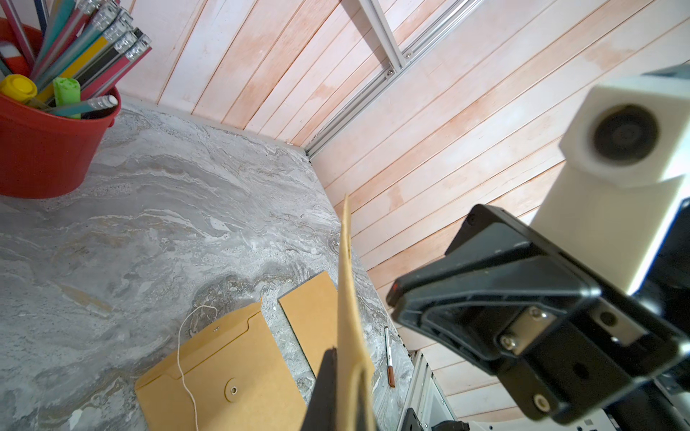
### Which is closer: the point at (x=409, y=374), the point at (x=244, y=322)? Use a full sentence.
Of the point at (x=409, y=374) and the point at (x=244, y=322), the one in front from the camera's view is the point at (x=244, y=322).

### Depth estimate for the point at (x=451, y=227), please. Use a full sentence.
The range from the camera to the point at (x=451, y=227) is 71.3 cm.

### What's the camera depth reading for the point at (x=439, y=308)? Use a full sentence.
Relative to the camera, the point at (x=439, y=308) sits at a depth of 10.7 cm.

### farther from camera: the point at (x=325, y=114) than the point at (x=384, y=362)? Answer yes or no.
yes

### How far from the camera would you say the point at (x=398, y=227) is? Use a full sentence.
The range from the camera to the point at (x=398, y=227) is 77.9 cm.

